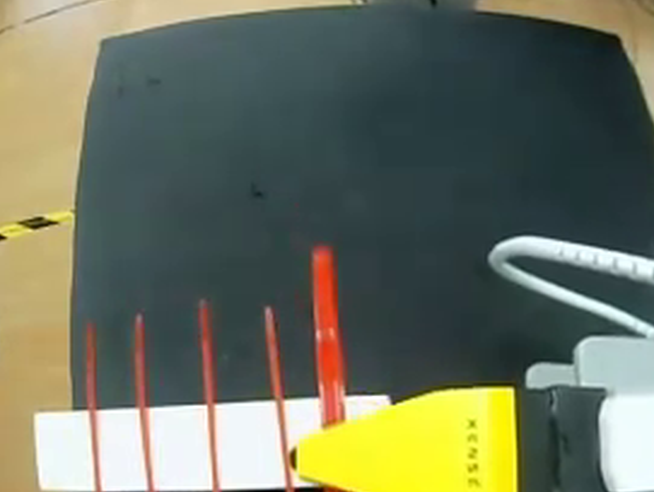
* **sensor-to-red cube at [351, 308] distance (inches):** red cube not found
